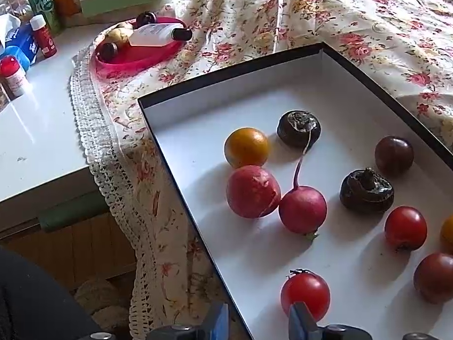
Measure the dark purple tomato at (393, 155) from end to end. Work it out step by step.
Real span ≈ 3.6 cm
Endpoints: (389, 135), (399, 176)
Apparent span = √((399 - 389)² + (176 - 135)²) = 42 px
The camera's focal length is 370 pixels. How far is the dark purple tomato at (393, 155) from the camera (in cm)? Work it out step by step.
Distance = focal length · real span / apparent span = 370 · 3.6 / 42 = 31.7 cm
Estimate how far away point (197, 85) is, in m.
0.34
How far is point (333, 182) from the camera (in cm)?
31.1
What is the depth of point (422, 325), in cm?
23.9
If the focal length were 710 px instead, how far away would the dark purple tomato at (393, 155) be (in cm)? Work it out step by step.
Distance = focal length · real span / apparent span = 710 · 3.6 / 42 = 60.9 cm
